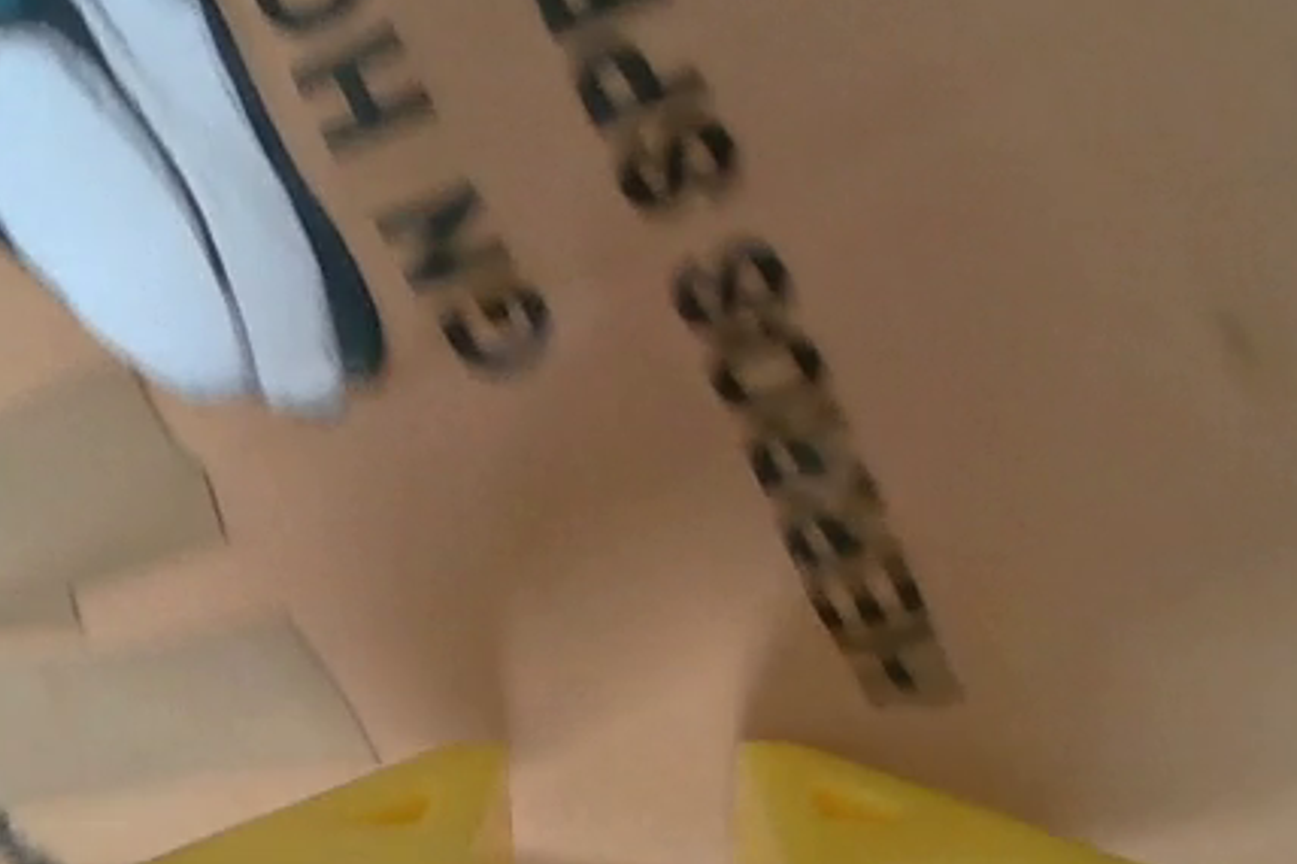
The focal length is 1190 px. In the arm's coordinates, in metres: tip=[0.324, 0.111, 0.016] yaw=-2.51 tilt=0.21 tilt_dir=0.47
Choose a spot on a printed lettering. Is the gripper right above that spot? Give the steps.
Printed lettering: pixel (810, 447)
Where the gripper would land: (629, 758)
Offset right in the image ≈ 0.012 m
Offset up in the image ≈ 0.031 m
Image right, in the arm's axes = (cos(yaw), sin(yaw)) = (cos(-2.51), sin(-2.51)) = (-0.807, -0.590)
Image up, in the arm's axes = (-sin(yaw), cos(yaw)) = (0.590, -0.807)
Move = offset right * image right + offset up * image up = 0.012 * (-0.807, -0.590) + 0.031 * (0.590, -0.807) = (0.009, -0.032) m
Goal = tip + move = (0.324, 0.111) + (0.009, -0.032) = (0.333, 0.079) m
Length of the move = sqrt(0.009^2 + (-0.032)^2) = 0.033 m
Lined up (within 0.02 m)? 0.033 >= 0.02, so no
